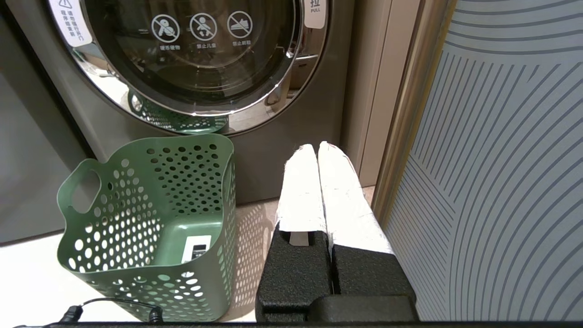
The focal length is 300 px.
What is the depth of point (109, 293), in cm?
49.6
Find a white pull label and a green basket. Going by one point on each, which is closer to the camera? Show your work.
White pull label: pixel (75, 26), depth ≈ 54.2 cm
Green basket: pixel (162, 205), depth ≈ 84.3 cm
Depths: 54.2 < 84.3
Closer: white pull label
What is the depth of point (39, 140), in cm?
69.3
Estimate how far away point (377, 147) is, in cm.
89.4
